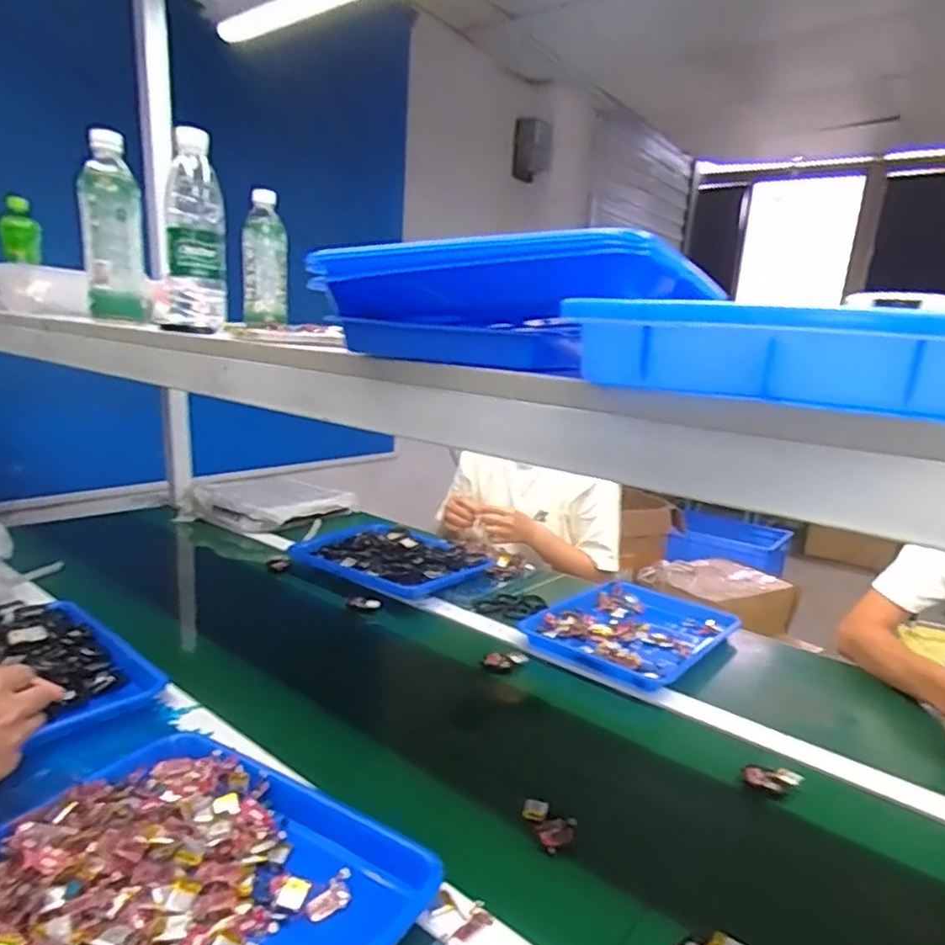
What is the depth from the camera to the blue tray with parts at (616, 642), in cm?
104.7
